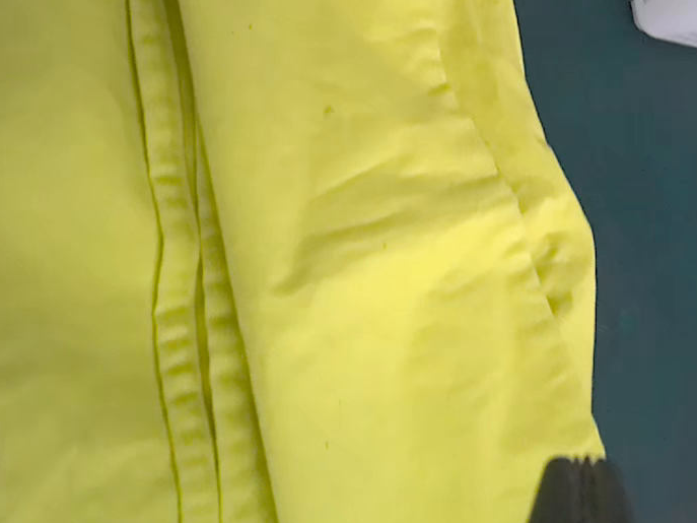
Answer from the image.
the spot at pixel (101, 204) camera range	244 mm
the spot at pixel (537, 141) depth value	317 mm
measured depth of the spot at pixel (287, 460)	252 mm
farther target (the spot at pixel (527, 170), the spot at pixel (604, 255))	the spot at pixel (604, 255)
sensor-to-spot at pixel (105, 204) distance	245 mm
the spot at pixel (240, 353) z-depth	261 mm
